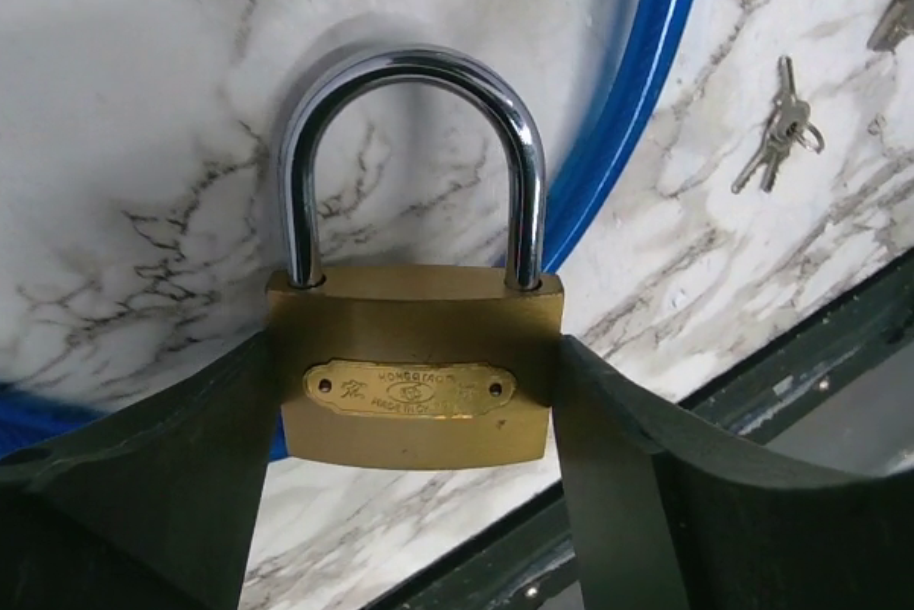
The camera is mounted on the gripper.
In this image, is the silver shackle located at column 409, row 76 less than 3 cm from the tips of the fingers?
no
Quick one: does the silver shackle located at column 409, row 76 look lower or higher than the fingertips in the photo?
higher
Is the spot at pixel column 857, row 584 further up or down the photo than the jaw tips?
down
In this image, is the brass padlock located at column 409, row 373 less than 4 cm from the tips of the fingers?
yes
